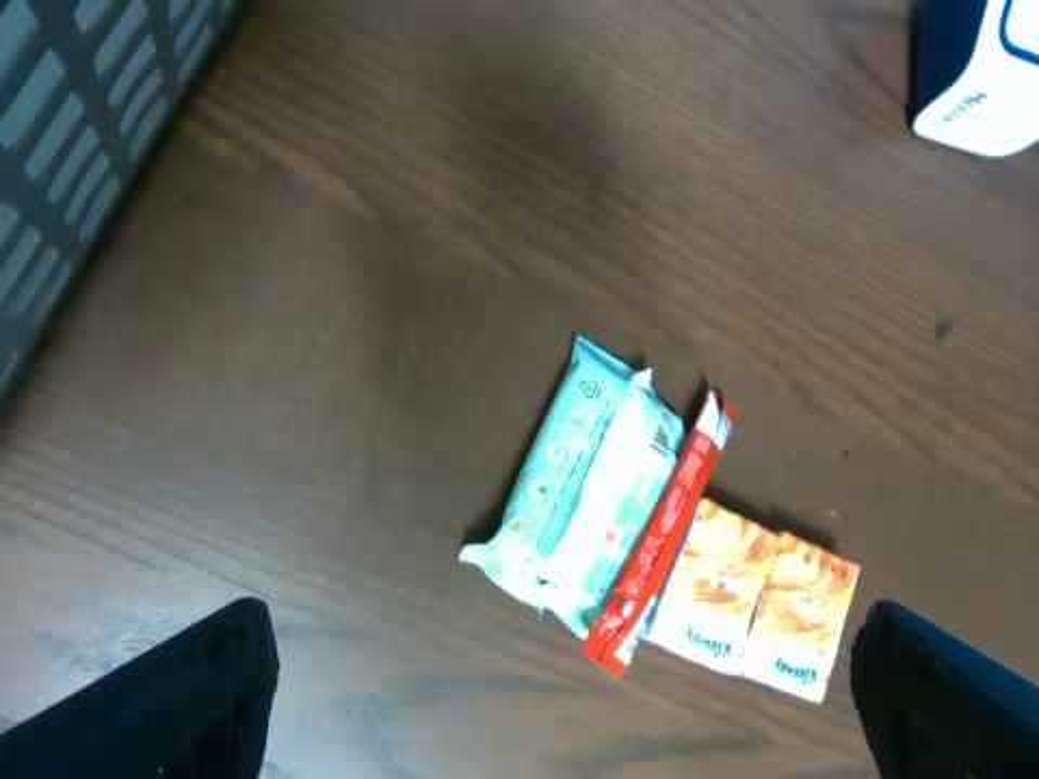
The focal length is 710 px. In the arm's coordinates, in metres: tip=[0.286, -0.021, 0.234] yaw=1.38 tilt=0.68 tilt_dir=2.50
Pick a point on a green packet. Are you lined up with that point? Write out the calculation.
Green packet: at (605, 453)
Where the gripper would land, going straight down: (379, 533)
Gap right in the picture: about 0.101 m
Gap up in the picture: about 0.038 m
Picture right, in the arm's axes = (cos(yaw), sin(yaw)) = (cos(1.38), sin(1.38)) = (0.190, 0.982)
Picture up, in the arm's axes = (-sin(yaw), cos(yaw)) = (-0.982, 0.190)
Move = gap right * picture right + gap up * picture up = 0.101 * (0.190, 0.982) + 0.038 * (-0.982, 0.190) = (-0.018, 0.106) m
New position = tip + move = (0.286, -0.021) + (-0.018, 0.106) = (0.268, 0.085) m
Distance to move = sqrt((-0.018)^2 + 0.106^2) = 0.108 m
Lined up (within 0.02 m)? 0.108 >= 0.02, so no
